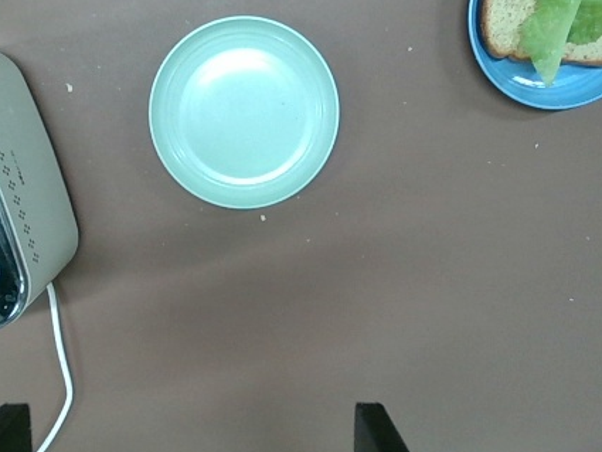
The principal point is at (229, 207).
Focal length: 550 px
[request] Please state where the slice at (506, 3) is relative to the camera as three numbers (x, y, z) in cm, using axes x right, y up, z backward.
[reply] (27.9, 20.6, -54.9)
